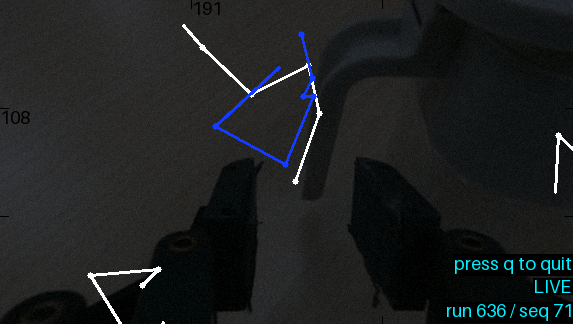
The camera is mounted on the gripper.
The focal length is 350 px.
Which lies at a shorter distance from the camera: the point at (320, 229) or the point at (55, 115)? the point at (320, 229)
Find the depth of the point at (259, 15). 286 millimetres
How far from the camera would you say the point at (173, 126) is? 205 millimetres
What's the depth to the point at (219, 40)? 263 millimetres
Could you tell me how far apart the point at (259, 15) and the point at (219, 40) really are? 47 millimetres
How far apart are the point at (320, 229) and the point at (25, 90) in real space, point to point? 224 millimetres
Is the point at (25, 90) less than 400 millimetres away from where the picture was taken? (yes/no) yes
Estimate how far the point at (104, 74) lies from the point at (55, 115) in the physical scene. 46 millimetres
